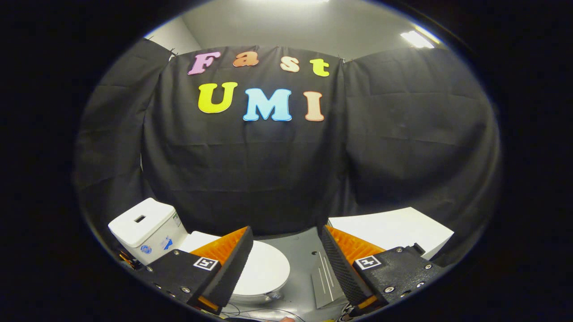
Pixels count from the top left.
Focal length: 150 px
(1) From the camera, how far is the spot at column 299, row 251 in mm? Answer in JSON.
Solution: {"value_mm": 1033}
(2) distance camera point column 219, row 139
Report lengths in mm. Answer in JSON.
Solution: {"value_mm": 985}
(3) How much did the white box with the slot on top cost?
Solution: Can't tell from the photo.
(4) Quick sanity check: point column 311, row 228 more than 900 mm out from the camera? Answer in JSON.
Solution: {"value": true}
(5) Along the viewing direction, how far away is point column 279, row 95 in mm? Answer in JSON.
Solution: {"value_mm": 1059}
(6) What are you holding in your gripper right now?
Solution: Nothing, the gripper is open.
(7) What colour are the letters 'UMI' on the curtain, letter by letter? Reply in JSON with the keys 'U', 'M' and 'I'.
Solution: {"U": "yellow", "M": "light blue", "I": "peach"}
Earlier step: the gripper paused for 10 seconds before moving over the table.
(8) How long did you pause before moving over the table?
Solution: I paused for 10 seconds.
